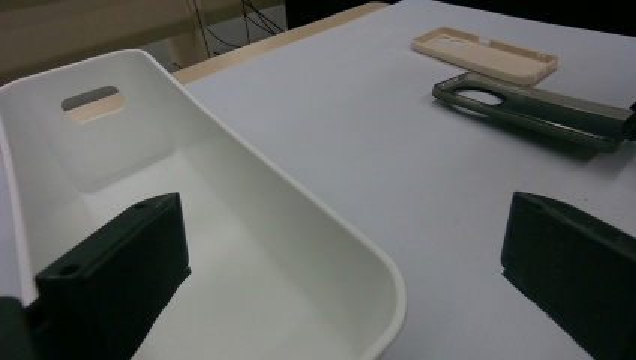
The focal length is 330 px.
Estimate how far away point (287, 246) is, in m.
0.186
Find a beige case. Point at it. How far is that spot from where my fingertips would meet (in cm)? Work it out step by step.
Where the fingertips would meet: pixel (345, 201), depth ≈ 11.4 cm
Beige case: pixel (519, 65), depth ≈ 39.5 cm
Ahead = object depth - fingertip depth = 39.5 - 11.4 = 28.1 cm
Right of the fingertips ≈ 23.7 cm
Down from the fingertips ≈ -14.8 cm
Distance = √(ahead² + right² + down²) = √(28.1² + 23.7² + (-14.8)²) = 39.6 cm
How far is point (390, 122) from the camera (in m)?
0.335
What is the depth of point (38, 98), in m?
0.224
